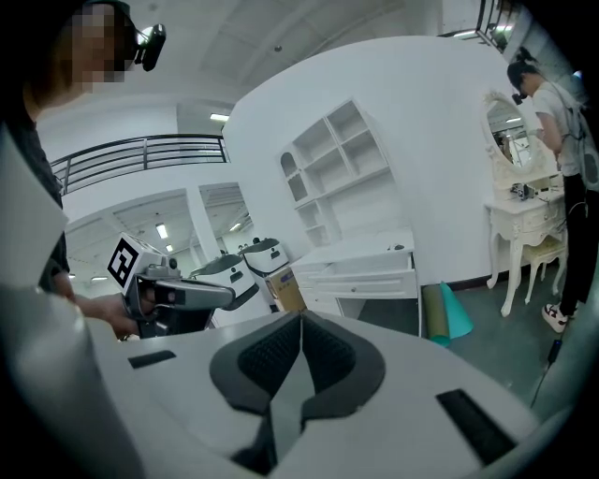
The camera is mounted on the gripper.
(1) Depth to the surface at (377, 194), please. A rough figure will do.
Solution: 1.2 m.
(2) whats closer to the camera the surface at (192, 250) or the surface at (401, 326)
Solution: The surface at (401, 326).
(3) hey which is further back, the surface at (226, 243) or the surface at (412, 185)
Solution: The surface at (226, 243).
